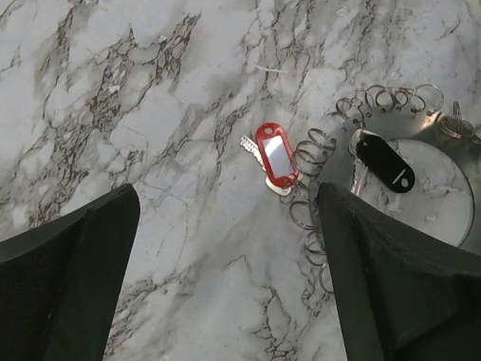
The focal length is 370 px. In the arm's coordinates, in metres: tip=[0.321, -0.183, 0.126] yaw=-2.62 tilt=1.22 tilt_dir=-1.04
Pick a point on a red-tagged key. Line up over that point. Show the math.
Red-tagged key: at (271, 138)
Going straight down, the gripper lands at: (241, 228)
Error right in the image ≈ 0.022 m
Error up in the image ≈ 0.063 m
Image right, in the arm's axes = (cos(yaw), sin(yaw)) = (cos(-2.62), sin(-2.62)) = (-0.867, -0.498)
Image up, in the arm's axes = (-sin(yaw), cos(yaw)) = (0.498, -0.867)
Move = error right × image right + error up × image up = 0.022 × (-0.867, -0.498) + 0.063 × (0.498, -0.867) = (0.012, -0.066) m
Goal = tip + move = (0.321, -0.183) + (0.012, -0.066) = (0.333, -0.249) m
Distance to move = √(0.012² + (-0.066)²) = 0.067 m
Lined up before the move (within 0.02 m)? 0.067 ≥ 0.02, so no
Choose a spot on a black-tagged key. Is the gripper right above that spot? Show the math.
Black-tagged key: at (374, 152)
Going straight down, the gripper lands at: (241, 228)
Error right in the image ≈ 0.093 m
Error up in the image ≈ 0.049 m
Image right, in the arm's axes = (cos(yaw), sin(yaw)) = (cos(-2.62), sin(-2.62)) = (-0.867, -0.498)
Image up, in the arm's axes = (-sin(yaw), cos(yaw)) = (0.498, -0.867)
Move = error right × image right + error up × image up = 0.093 × (-0.867, -0.498) + 0.049 × (0.498, -0.867) = (-0.056, -0.089) m
Goal = tip + move = (0.321, -0.183) + (-0.056, -0.089) = (0.265, -0.272) m
Distance to move = √((-0.056)² + (-0.089)²) = 0.105 m
Lined up (within 0.02 m)? 0.105 ≥ 0.02, so no
